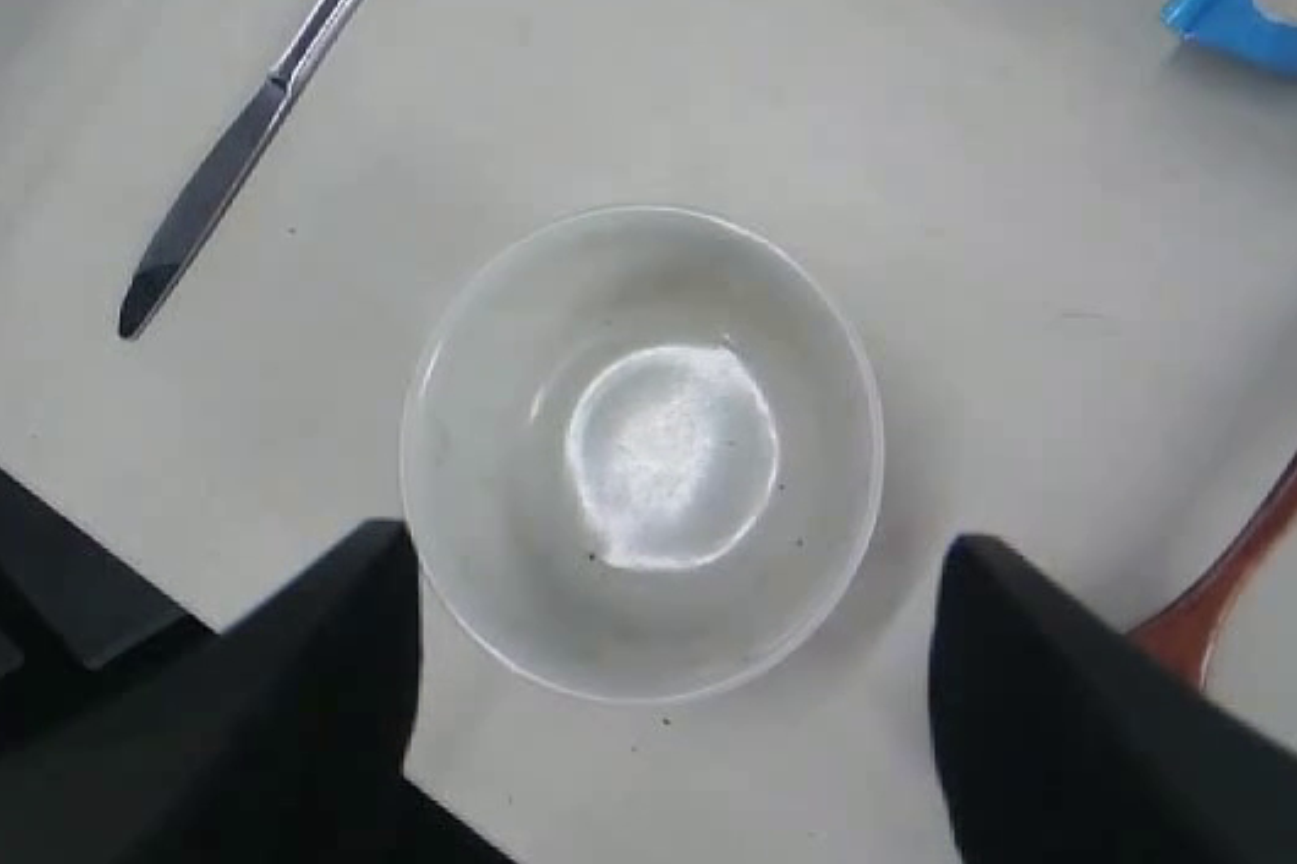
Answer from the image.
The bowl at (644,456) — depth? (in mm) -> Somewhere near 352 mm.
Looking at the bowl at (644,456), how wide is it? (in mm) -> Around 125 mm across.
